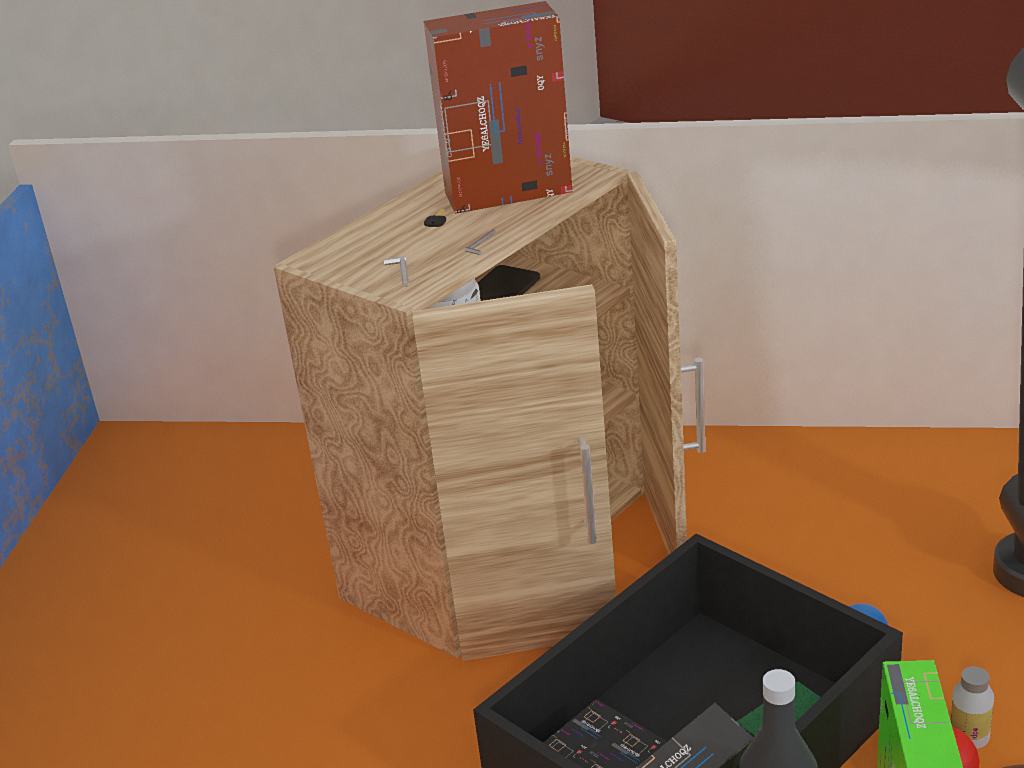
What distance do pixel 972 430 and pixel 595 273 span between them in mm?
654

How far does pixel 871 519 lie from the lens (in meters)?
2.080

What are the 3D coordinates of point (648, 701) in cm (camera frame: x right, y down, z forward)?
(16.6, 38.7, 181.7)

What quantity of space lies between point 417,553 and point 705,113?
11.583 ft

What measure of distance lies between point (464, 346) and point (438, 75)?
33.3 cm

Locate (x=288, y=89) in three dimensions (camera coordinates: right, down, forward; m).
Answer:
(-0.621, -0.819, 4.147)

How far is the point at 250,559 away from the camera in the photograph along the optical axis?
2131mm

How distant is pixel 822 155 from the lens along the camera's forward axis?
2.044m

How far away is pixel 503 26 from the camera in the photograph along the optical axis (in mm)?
1740

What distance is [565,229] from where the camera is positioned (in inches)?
79.47

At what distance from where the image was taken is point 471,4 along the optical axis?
4670mm

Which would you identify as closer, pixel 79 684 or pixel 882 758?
pixel 882 758

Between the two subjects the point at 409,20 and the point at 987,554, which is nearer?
the point at 987,554

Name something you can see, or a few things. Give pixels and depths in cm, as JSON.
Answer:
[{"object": "hex key", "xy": [402, 268], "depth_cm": 172.3}, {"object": "bottle", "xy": [973, 705], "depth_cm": 167.7}]

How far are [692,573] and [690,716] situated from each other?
19.2 cm

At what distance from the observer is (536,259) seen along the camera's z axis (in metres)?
2.083

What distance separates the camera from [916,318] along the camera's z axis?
2.158 m

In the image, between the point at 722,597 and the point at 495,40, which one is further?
the point at 722,597
